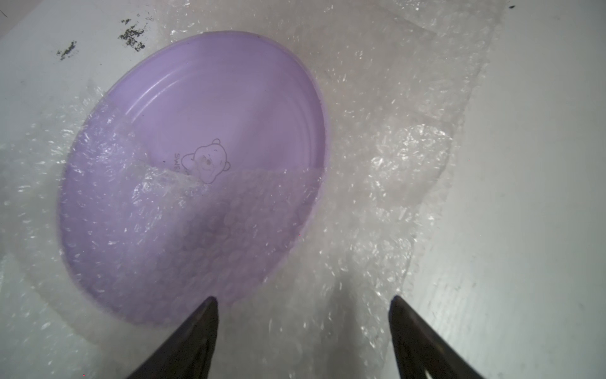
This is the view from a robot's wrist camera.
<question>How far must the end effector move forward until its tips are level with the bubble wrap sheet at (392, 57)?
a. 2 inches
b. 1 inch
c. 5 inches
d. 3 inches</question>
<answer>c</answer>
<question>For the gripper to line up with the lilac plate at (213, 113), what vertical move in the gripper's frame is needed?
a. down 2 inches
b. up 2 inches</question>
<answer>b</answer>
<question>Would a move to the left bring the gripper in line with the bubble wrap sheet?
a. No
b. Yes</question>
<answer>a</answer>
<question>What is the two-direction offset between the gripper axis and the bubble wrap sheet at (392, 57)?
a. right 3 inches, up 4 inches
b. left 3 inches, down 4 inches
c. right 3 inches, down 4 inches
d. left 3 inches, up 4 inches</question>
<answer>a</answer>
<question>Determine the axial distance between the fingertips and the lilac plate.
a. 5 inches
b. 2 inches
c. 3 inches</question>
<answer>a</answer>
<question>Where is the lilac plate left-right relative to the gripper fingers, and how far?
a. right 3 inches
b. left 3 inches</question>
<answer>b</answer>
